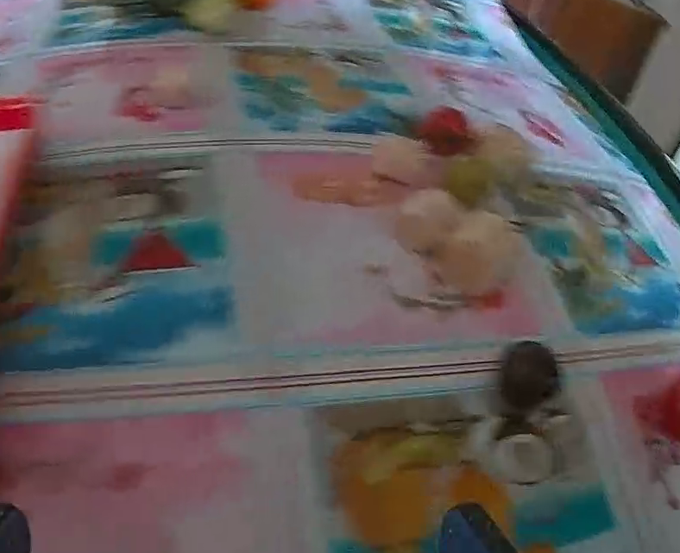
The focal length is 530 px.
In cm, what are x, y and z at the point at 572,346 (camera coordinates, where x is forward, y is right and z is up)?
(23.7, 11.3, -2.9)

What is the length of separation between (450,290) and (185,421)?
0.435 ft

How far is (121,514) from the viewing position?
0.144 m

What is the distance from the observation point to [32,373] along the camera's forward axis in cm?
16.8

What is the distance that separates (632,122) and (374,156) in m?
0.314

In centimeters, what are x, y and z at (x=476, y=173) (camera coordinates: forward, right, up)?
(27.6, 7.4, 5.6)

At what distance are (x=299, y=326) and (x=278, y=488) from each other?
0.067m

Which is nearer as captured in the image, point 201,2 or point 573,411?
point 573,411

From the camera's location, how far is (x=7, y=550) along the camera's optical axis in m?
0.078

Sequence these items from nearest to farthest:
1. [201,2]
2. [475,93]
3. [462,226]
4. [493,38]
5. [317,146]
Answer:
[462,226] → [317,146] → [201,2] → [475,93] → [493,38]

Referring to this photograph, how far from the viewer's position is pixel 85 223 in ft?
0.728

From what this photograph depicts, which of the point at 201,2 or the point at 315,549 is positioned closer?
the point at 315,549

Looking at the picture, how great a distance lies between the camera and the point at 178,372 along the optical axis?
0.183 m

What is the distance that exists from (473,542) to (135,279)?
0.549 ft

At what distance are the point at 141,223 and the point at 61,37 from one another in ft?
0.813

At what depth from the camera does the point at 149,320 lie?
195 millimetres

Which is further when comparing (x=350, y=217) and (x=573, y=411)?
(x=350, y=217)

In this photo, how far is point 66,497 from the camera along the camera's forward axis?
0.143 m

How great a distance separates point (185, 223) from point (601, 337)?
20.9cm

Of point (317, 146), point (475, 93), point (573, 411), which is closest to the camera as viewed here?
point (573, 411)

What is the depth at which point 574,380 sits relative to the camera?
223 mm

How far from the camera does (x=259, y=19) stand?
414 mm

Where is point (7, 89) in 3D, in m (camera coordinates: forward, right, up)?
(0.293, -0.215, 0.138)
